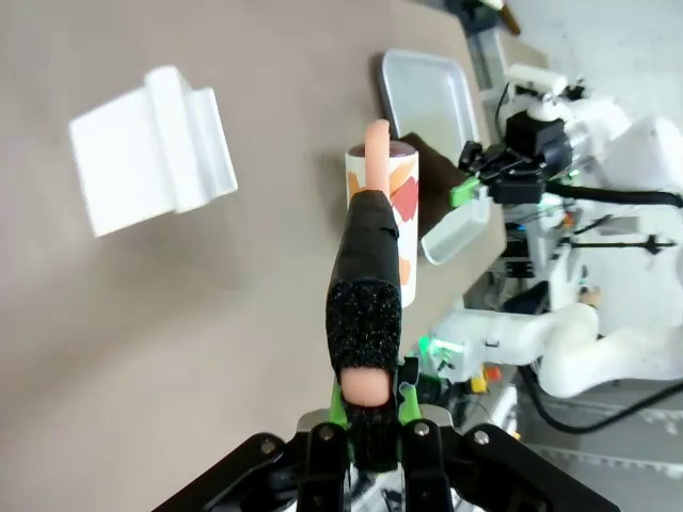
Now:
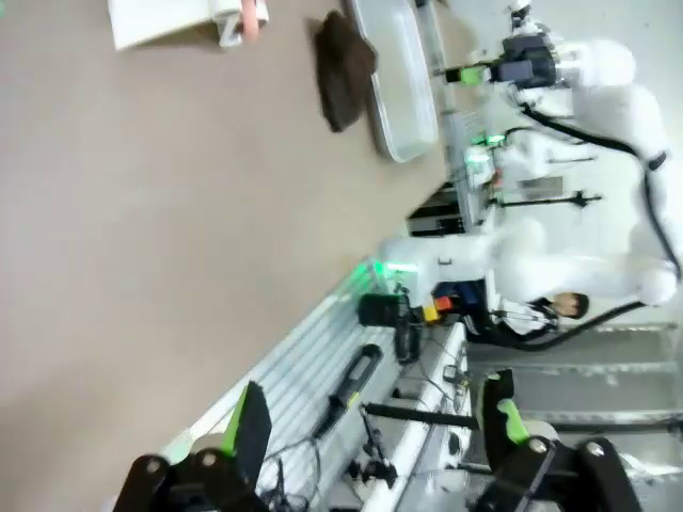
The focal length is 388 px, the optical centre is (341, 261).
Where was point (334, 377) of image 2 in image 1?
hidden
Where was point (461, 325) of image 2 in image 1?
[512, 389]
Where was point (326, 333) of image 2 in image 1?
hidden
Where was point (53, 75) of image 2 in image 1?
[40, 280]
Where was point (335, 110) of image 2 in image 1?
hidden
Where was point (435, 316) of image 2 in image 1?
[483, 387]
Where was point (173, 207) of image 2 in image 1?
[174, 379]
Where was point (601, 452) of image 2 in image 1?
on the gripper
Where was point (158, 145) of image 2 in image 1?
[154, 327]
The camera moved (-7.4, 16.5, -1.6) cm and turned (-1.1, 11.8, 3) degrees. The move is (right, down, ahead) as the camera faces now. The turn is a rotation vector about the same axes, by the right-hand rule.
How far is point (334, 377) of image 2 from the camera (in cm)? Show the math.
In image 1: hidden, so can't triangulate
Depth by eye ≈ 78.5 cm
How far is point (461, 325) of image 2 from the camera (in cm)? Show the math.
In image 1: (512, 389)
Lens distortion: too large to triangulate
Depth by eye ≈ 131.1 cm
